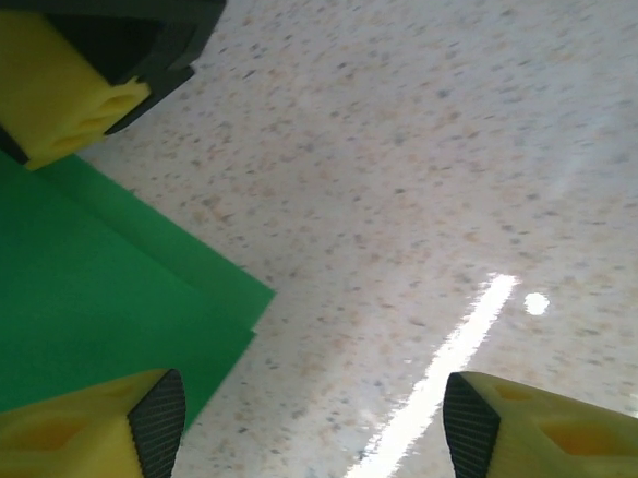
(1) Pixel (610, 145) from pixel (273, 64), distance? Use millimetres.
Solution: 151 mm.
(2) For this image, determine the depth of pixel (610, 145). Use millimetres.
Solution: 188 mm.
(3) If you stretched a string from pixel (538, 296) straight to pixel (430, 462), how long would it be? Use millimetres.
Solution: 79 mm.
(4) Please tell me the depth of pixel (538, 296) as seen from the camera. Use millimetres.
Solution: 176 mm.
